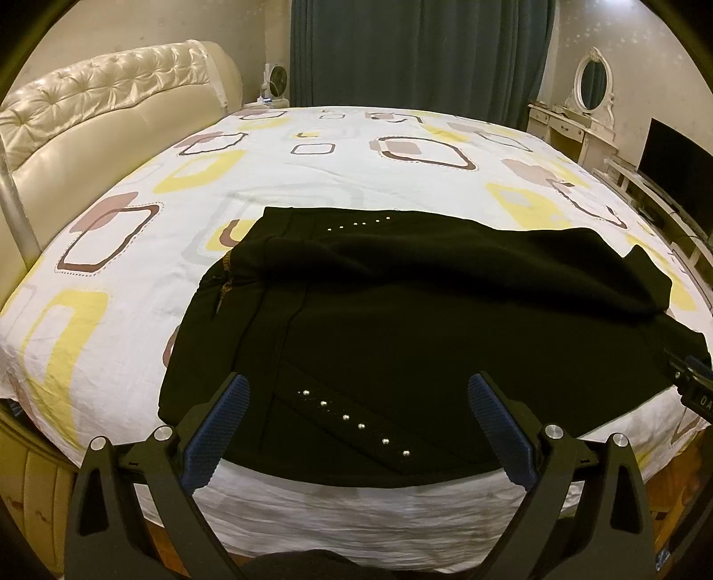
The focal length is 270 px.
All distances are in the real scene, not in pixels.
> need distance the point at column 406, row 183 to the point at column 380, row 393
about 15.2 in
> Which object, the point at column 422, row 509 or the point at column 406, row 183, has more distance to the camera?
the point at column 406, row 183
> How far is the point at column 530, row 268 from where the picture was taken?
about 9.6 in
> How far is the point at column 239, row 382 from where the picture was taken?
about 4.0 in
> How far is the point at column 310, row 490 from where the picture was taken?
about 5.7 in
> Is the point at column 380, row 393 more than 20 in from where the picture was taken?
no
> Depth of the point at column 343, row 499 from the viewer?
about 5.5 in
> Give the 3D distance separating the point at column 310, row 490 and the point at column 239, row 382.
about 4.0 in
